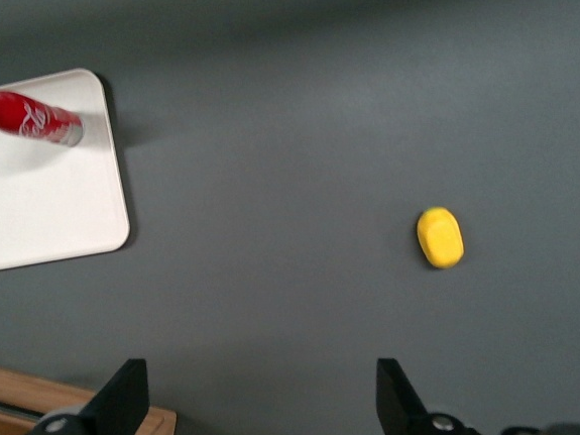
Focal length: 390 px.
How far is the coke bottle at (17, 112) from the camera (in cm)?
48.8
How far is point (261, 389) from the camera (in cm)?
59.1
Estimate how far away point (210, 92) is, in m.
0.556
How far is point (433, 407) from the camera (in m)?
0.576
